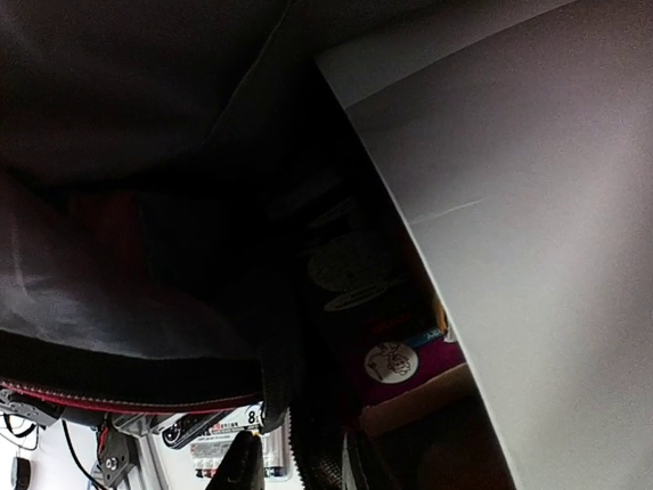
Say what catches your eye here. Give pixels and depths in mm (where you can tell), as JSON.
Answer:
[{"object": "printed pack", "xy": [211, 451], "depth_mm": 279}, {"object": "round sticker", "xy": [393, 361]}, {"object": "large pale flat panel", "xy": [547, 259]}]

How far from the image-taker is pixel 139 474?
31.6 centimetres

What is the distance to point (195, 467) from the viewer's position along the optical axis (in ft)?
0.94

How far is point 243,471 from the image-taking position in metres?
0.07

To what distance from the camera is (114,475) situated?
0.32 m

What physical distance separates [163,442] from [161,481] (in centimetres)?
4.0

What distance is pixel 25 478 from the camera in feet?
1.60

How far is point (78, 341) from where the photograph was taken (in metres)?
0.09

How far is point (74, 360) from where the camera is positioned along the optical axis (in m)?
0.09

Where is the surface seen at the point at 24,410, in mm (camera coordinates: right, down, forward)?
(-310, 171, 296)

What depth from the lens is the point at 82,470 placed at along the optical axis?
0.37 m

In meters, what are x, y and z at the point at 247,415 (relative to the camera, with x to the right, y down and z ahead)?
(-0.058, 0.128, 0.272)

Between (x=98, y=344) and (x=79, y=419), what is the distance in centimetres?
37.8
